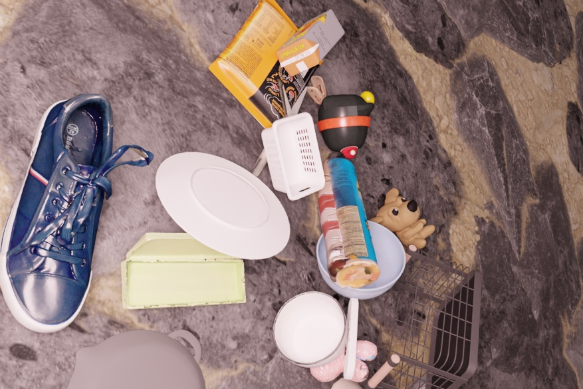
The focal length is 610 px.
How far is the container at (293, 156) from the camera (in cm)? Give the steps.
Edge pixels: (283, 118), (304, 197)
Actual span: about 13.2 cm
Apparent span = sqrt((304 - 283)^2 + (197 - 118)^2) = 82 px
Distance from the camera = focal length * actual span / apparent span = 610 * 13.2 / 82 = 98.2 cm
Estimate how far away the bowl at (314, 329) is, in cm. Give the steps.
Edge pixels: (310, 291), (310, 367)
Actual span: about 11.9 cm
Apparent span = 367 - 291 = 76 px
Distance from the camera = focal length * actual span / apparent span = 610 * 11.9 / 76 = 95.5 cm
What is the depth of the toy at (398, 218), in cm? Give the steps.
Edge pixels: (385, 193), (434, 231)
Actual span: about 11.8 cm
Apparent span = sqrt((434 - 385)^2 + (231 - 193)^2) = 62 px
Distance from the camera = focal length * actual span / apparent span = 610 * 11.8 / 62 = 116.1 cm
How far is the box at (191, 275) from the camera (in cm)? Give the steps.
Edge pixels: (120, 272), (244, 265)
Actual span: about 17.1 cm
Apparent span = sqrt((244 - 120)^2 + (272 - 265)^2) = 124 px
Distance from the camera = focal length * actual span / apparent span = 610 * 17.1 / 124 = 84.1 cm
